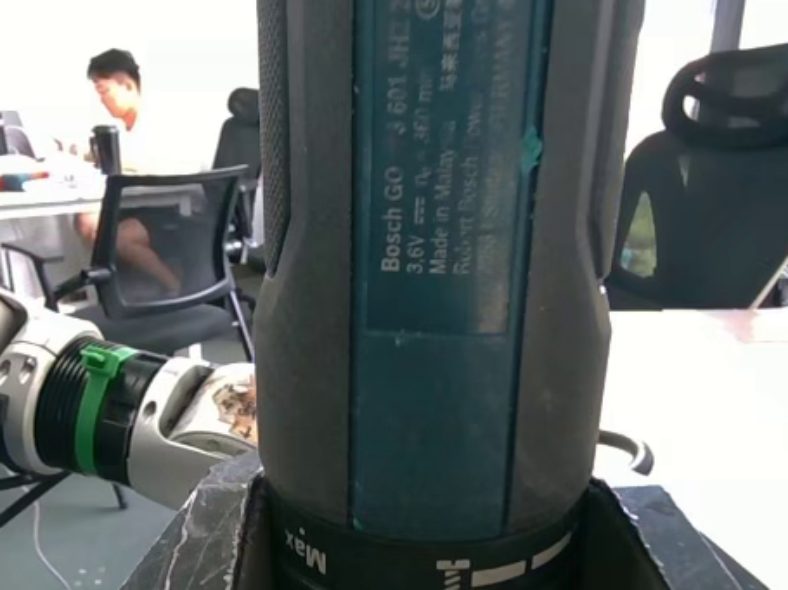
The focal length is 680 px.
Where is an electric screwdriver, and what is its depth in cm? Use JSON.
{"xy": [445, 118], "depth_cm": 5.8}
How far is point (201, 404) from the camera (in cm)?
25.6
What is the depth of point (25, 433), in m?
0.26
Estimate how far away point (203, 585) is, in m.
0.06
